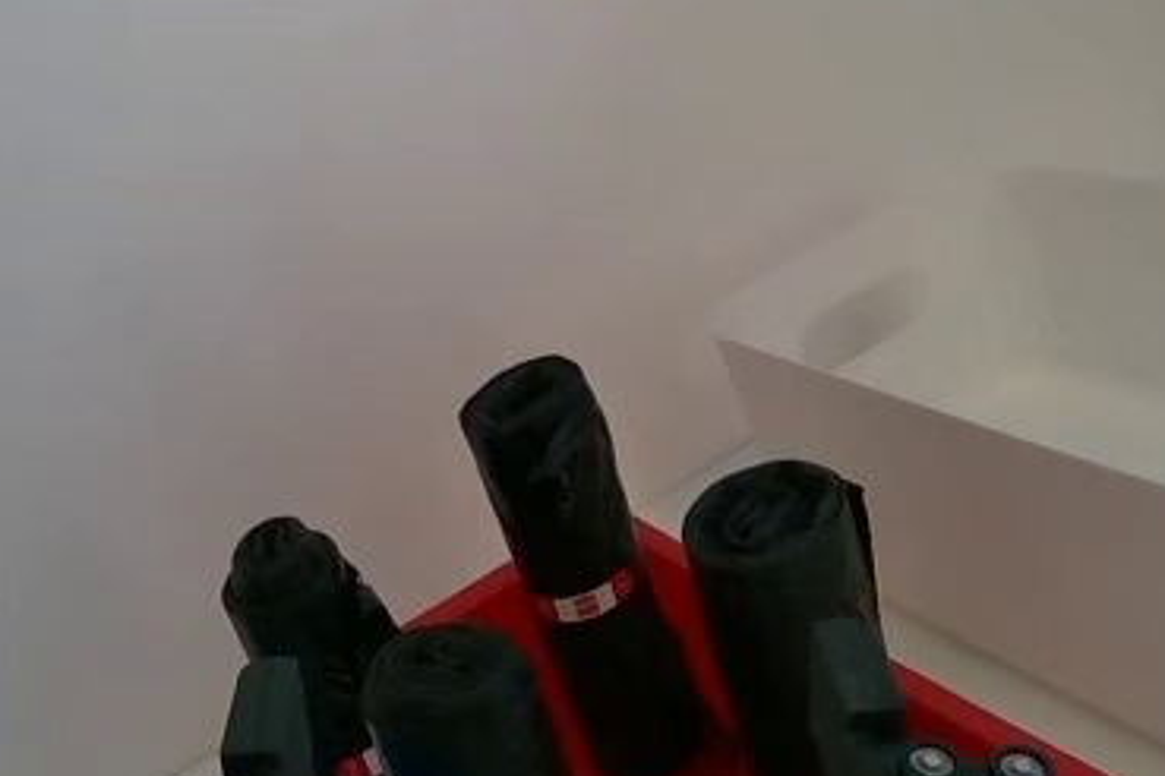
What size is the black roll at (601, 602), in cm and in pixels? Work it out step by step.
Real size ≈ 15.9 cm
Opposite edges: (511, 367), (668, 773)
Apparent size = √((668 - 511)² + (773 - 367)²) = 435 px
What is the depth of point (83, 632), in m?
0.506
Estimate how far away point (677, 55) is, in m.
0.595
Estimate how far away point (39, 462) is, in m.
0.486
